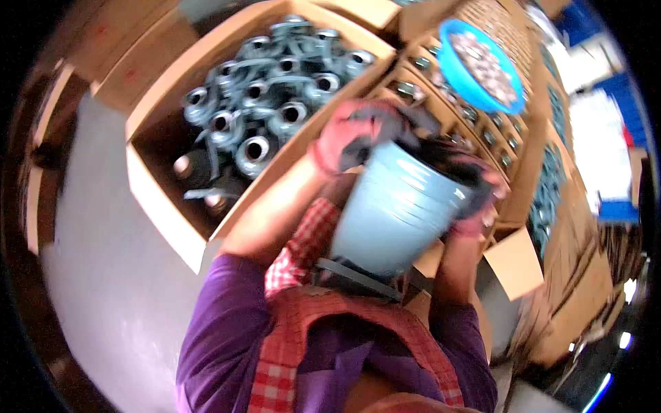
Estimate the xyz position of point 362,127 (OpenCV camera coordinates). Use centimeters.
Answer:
(3.1, -7.6, 19.4)

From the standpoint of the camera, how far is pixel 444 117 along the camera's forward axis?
55.6 cm

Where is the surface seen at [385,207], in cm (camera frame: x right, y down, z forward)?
(5.8, 0.1, 22.1)

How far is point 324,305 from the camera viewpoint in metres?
0.224

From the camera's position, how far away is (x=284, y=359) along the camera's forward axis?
14.8 cm

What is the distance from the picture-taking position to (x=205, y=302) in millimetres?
185

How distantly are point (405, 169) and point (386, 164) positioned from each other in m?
0.020

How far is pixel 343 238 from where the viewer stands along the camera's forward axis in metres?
0.292

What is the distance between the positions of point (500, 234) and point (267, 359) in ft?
2.857

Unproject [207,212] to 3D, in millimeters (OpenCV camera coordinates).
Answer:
(-297, 15, 457)

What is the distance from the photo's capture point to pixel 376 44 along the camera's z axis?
0.494m

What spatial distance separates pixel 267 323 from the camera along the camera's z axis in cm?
19.3

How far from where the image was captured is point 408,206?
206 mm

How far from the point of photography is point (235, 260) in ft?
0.790
